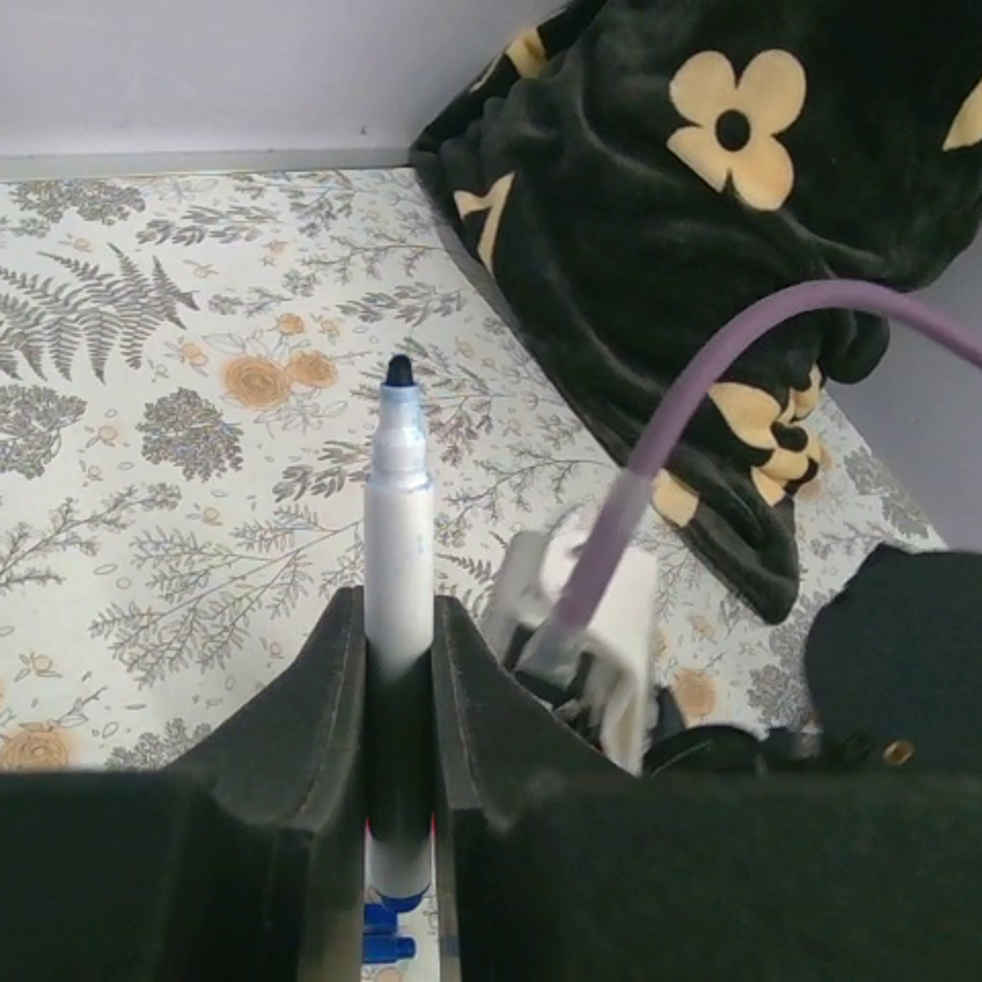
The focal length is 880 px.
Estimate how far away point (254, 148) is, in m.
0.67
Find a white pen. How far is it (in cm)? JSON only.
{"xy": [399, 485], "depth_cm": 10.7}
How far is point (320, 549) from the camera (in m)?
0.49
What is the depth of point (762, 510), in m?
0.62
